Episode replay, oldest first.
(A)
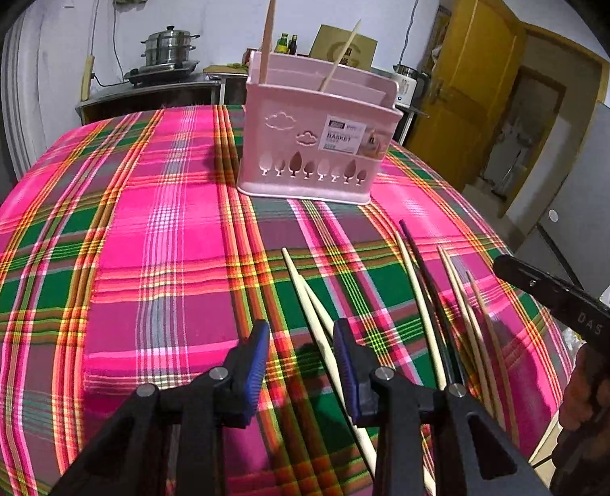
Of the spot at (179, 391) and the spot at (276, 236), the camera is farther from the spot at (276, 236).
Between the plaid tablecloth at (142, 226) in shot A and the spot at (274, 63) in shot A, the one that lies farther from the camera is the spot at (274, 63) in shot A.
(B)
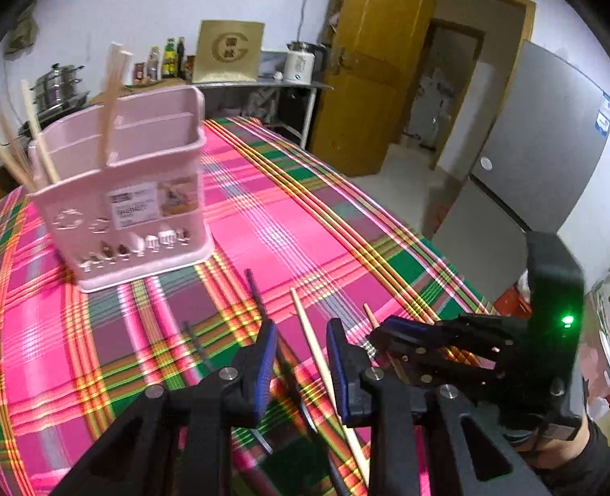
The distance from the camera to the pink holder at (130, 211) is 14.4 centimetres.
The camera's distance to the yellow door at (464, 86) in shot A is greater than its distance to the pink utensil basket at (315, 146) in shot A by 87.3 centimetres.
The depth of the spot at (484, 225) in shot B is 88.1 centimetres.
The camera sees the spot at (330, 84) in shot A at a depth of 20.7 centimetres.
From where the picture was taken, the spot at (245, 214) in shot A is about 20.9 centimetres away.
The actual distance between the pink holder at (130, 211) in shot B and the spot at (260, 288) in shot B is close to 12.2 centimetres.
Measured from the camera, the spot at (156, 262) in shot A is 15.6 centimetres away.
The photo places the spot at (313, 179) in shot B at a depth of 34.4 centimetres.
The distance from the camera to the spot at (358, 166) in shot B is 188.0 centimetres.
